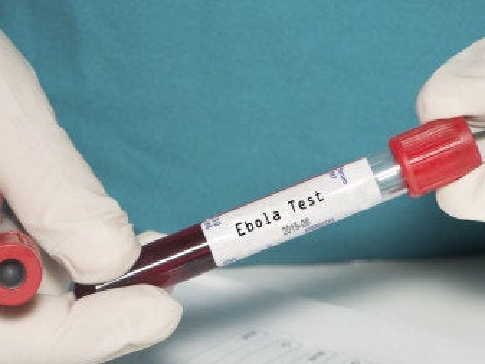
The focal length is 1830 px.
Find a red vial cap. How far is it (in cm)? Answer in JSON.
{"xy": [435, 154], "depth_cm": 45.1}
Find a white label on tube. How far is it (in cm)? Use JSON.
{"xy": [291, 212], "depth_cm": 45.9}
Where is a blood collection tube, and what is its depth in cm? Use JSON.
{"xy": [307, 205], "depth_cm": 45.9}
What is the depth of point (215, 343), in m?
0.508
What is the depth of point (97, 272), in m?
0.456
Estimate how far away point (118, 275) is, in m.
0.459
